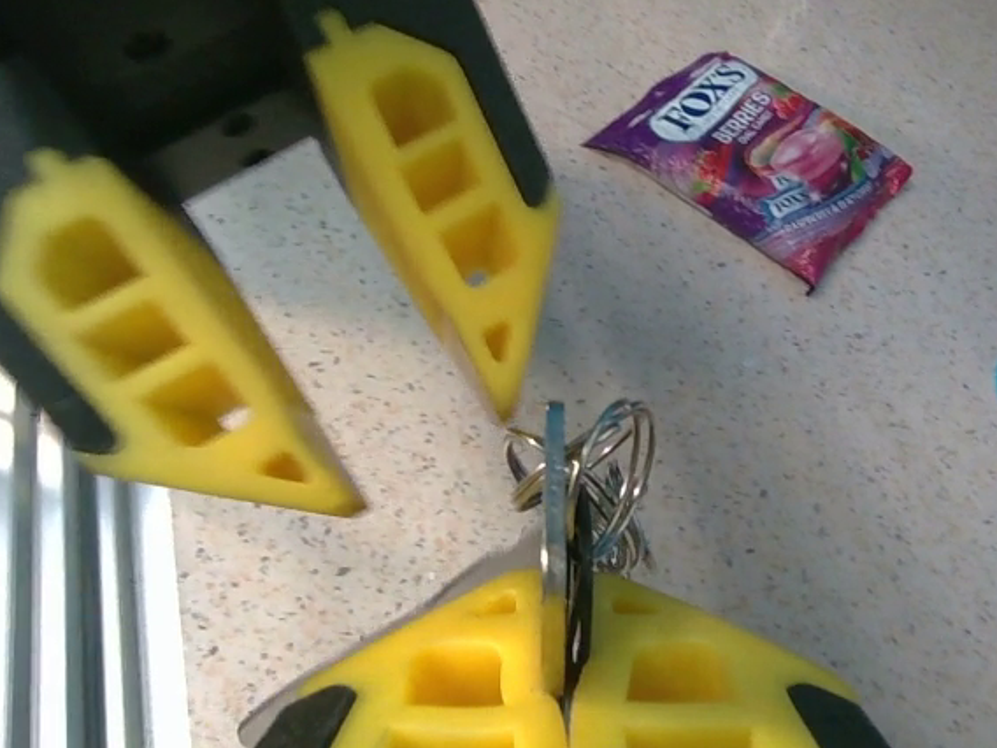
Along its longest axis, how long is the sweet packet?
0.163 metres

